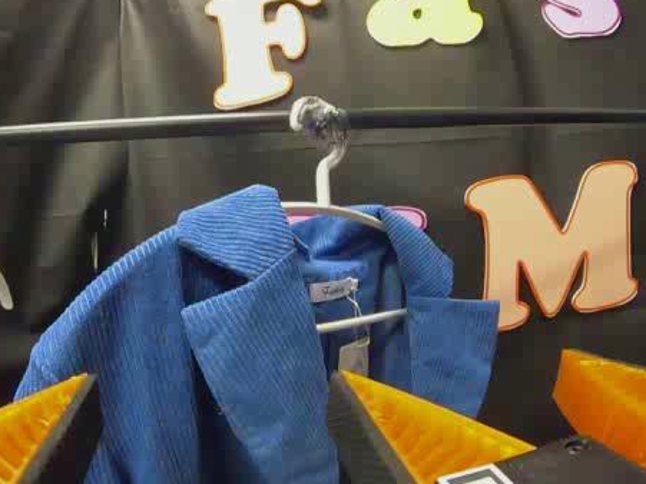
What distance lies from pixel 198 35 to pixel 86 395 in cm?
98.4

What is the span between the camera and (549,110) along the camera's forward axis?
1.211 ft

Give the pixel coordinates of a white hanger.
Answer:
(328, 208)

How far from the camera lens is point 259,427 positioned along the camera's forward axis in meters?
0.208

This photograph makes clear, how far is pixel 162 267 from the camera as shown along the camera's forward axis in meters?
0.209

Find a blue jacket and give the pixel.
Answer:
(214, 407)

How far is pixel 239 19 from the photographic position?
0.851 metres

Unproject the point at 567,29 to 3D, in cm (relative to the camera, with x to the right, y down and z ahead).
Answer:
(50.0, -41.7, 70.2)

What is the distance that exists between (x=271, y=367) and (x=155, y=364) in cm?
5.5

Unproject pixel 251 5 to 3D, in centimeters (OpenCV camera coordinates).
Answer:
(-13.2, -56.9, 84.4)

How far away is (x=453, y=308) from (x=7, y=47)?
33.66 inches

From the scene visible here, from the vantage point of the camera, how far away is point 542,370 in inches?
28.45

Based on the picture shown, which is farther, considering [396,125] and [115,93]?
[115,93]

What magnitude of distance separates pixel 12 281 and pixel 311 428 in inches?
26.11

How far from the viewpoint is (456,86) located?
74.7 cm

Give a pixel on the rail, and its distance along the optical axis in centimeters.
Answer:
(242, 125), 30.5 centimeters

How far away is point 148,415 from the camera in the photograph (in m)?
0.190

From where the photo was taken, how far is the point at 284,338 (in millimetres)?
226

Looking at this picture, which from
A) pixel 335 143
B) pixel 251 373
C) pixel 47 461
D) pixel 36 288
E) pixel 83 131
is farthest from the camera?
pixel 36 288

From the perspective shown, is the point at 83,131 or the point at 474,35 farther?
the point at 474,35
